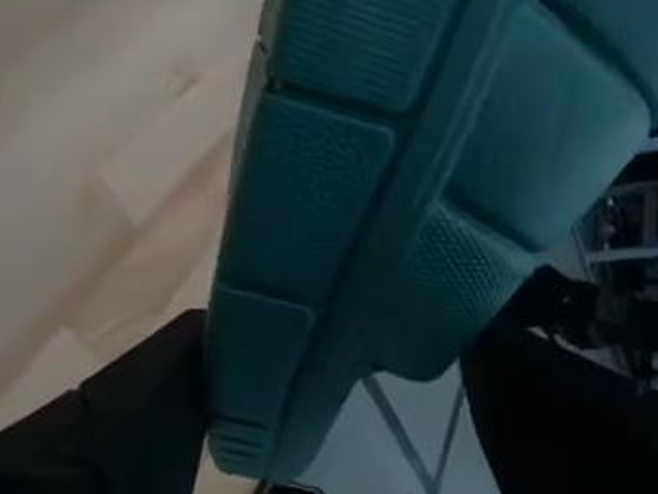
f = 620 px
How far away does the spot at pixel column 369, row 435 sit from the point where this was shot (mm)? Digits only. 2478
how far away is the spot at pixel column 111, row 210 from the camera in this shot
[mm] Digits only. 373
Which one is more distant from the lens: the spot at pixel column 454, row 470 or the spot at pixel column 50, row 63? spot at pixel column 454, row 470
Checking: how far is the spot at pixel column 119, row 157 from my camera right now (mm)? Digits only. 385
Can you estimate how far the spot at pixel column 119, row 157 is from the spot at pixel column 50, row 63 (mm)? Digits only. 68
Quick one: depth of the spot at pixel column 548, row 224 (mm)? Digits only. 79
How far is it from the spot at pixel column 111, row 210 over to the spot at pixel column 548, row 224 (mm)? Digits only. 336
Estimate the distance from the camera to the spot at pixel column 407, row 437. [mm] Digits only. 2753
